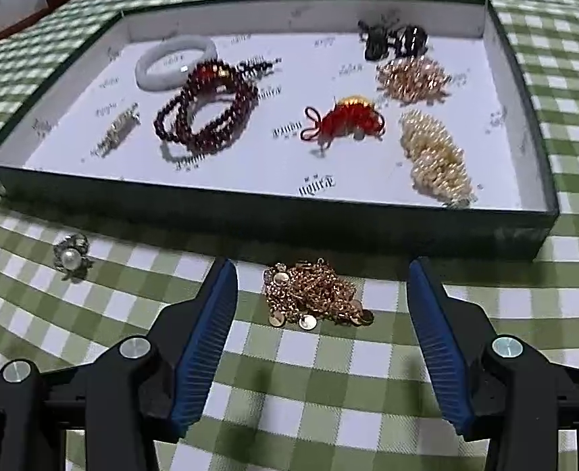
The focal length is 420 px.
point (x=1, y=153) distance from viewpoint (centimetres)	23.9
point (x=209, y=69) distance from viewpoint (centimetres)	26.3
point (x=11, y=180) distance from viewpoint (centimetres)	21.5
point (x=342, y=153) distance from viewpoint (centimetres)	22.1
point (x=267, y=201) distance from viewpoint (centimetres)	16.5
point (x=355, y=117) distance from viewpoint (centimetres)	22.4
